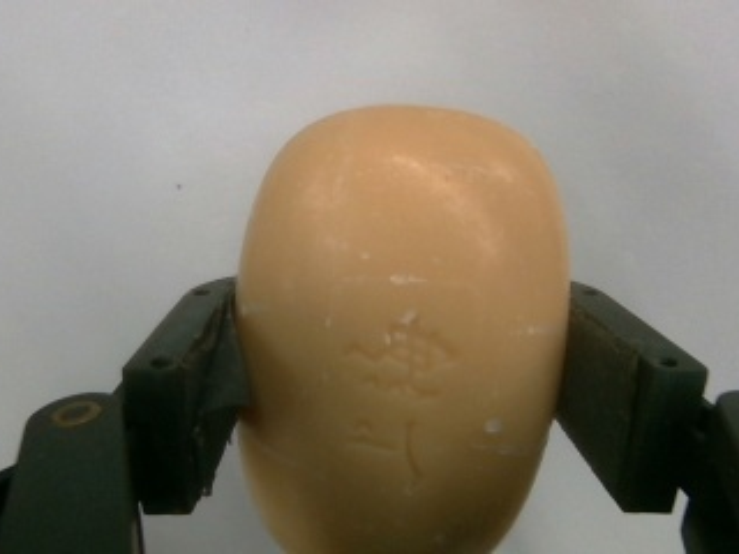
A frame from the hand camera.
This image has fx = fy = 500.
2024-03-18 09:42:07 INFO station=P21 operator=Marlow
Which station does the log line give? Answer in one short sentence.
The log line gives the station as P21.
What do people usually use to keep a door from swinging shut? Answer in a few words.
A doorstop
What margin of depth does pixel [645, 296] have over pixel [423, 488]? Report lengths in centimeters. Round it. Format: JSON
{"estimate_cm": 8}
distance camera the egg at [400, 322]
Report lengths in centimeters. Round it. Format: JSON
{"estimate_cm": 8}
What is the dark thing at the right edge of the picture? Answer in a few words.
One of your gripper's fingers
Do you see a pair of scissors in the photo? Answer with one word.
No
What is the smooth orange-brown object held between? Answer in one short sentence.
It is between the two dark jaws of your gripper.
